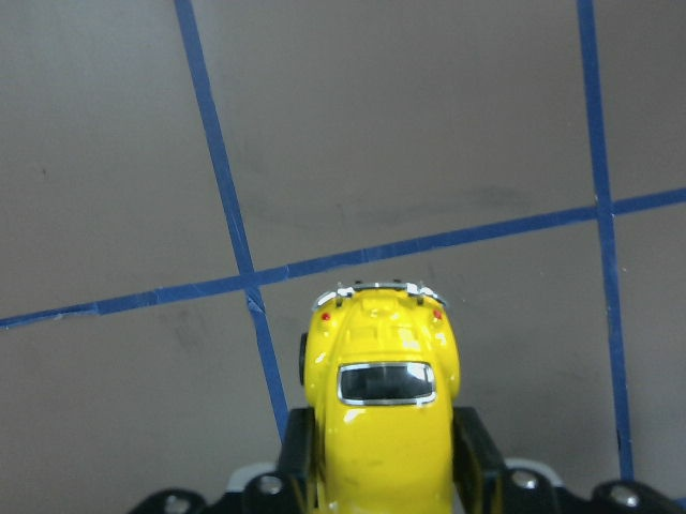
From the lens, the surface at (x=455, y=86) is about 30.9 centimeters away.
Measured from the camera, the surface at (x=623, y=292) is 33.8 centimeters away.
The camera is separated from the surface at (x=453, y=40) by 30.3 centimeters.
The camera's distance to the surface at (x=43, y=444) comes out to 34.7 centimeters.
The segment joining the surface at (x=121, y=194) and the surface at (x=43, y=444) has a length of 18.9 centimeters.
